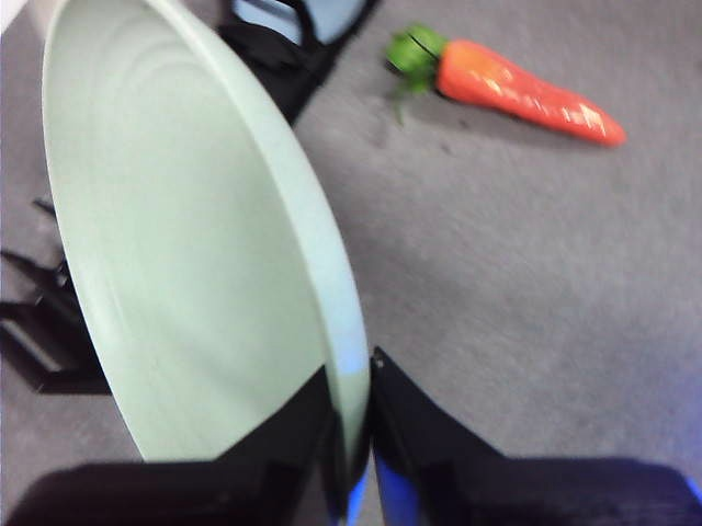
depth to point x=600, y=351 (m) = 0.319
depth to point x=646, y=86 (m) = 0.355
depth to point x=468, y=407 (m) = 0.331
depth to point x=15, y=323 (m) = 0.397
